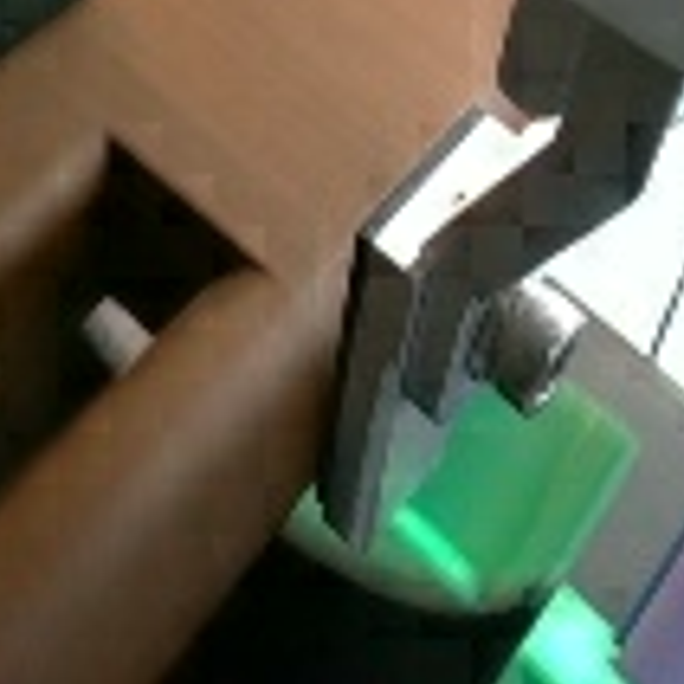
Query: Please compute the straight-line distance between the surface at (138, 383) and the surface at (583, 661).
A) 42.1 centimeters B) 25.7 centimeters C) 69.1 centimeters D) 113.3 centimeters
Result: B
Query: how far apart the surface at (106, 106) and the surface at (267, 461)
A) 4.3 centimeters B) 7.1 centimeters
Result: A
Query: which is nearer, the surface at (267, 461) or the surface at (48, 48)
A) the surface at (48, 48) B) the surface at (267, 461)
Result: B
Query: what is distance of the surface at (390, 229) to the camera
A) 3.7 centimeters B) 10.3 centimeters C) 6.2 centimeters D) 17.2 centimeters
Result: B
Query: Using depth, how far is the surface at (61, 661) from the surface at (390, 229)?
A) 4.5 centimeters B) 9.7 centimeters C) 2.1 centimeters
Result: A
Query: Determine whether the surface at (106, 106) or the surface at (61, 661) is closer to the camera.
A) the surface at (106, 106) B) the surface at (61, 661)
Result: B
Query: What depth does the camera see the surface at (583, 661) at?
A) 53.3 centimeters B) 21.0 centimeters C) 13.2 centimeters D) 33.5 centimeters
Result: D
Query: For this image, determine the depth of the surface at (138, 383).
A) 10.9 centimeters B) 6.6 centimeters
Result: A
